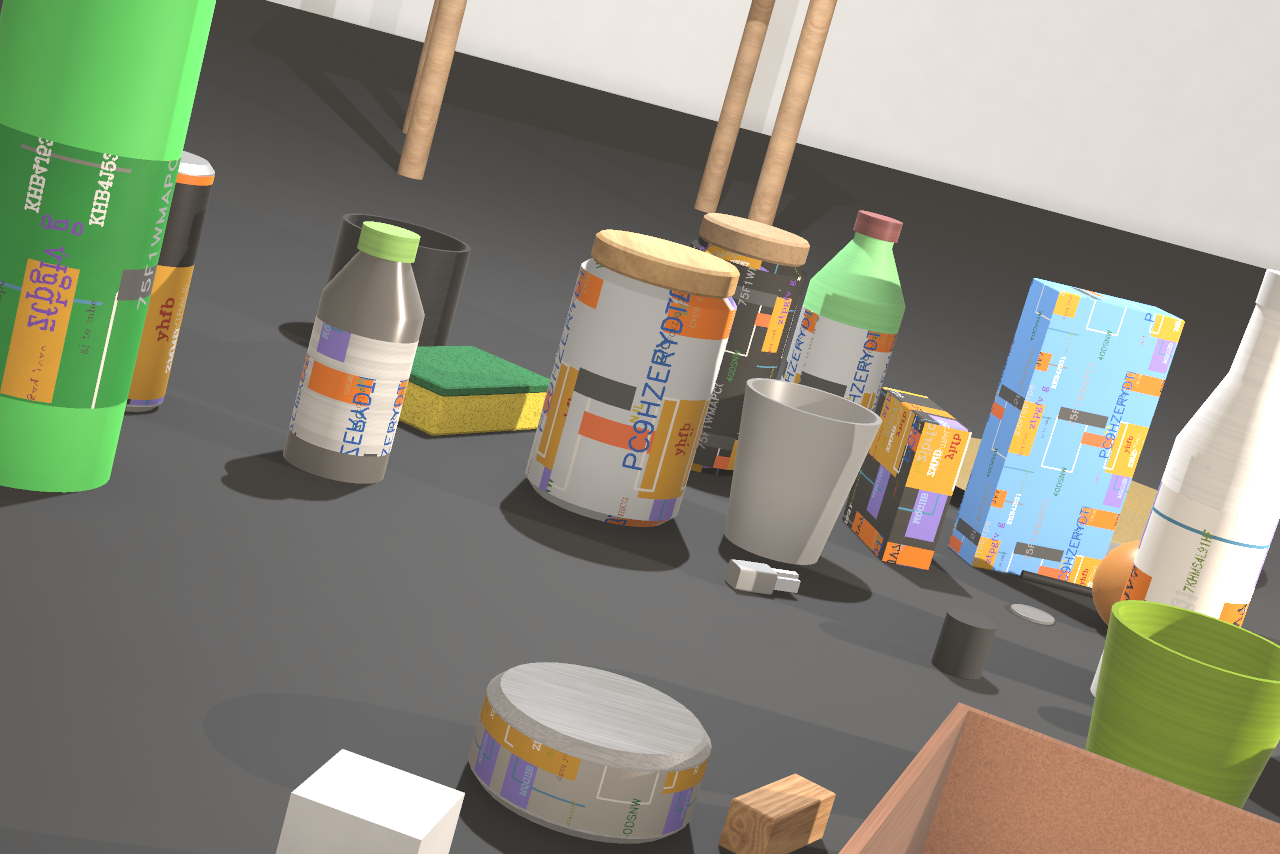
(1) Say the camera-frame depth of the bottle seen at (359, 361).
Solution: 105.4 cm
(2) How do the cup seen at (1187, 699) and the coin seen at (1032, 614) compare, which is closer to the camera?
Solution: the cup
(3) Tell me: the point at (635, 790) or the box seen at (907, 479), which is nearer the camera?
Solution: the point at (635, 790)
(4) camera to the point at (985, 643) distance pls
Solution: 103.0 cm
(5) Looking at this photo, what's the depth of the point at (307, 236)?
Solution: 171.6 cm
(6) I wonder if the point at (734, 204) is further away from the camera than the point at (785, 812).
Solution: yes
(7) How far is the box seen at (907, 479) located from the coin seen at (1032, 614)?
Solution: 10.4 cm
